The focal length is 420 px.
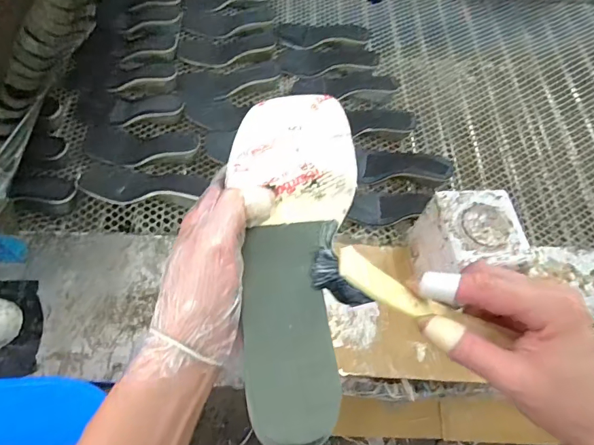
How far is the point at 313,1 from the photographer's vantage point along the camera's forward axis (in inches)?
41.86

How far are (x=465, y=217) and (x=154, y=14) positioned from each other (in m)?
0.841

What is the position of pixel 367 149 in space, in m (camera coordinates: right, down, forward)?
(0.143, -0.150, 0.862)

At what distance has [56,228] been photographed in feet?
2.338

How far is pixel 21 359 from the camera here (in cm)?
59.9

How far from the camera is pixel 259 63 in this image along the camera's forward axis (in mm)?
921

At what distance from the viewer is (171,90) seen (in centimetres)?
86.6

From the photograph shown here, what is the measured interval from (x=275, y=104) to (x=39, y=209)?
645 mm

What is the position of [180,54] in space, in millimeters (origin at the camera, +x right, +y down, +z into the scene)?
(-261, -374, 933)

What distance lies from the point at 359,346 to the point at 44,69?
0.701 m

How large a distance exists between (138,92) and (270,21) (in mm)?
372

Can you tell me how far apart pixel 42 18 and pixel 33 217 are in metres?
0.359

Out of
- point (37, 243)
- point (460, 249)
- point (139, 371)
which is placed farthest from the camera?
point (37, 243)

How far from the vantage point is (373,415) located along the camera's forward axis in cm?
126.3

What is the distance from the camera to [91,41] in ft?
2.738

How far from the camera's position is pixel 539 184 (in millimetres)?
841

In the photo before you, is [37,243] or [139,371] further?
[37,243]

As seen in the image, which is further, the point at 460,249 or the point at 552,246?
the point at 552,246

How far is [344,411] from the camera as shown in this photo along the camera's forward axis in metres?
1.260

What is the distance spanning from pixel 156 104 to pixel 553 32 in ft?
3.173

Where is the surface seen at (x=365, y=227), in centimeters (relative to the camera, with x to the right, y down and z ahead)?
(12.0, 0.9, 73.9)

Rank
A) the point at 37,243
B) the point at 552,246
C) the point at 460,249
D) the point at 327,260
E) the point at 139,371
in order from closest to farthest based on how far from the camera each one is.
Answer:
the point at 139,371, the point at 327,260, the point at 460,249, the point at 37,243, the point at 552,246

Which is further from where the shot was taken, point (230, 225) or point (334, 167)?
point (334, 167)
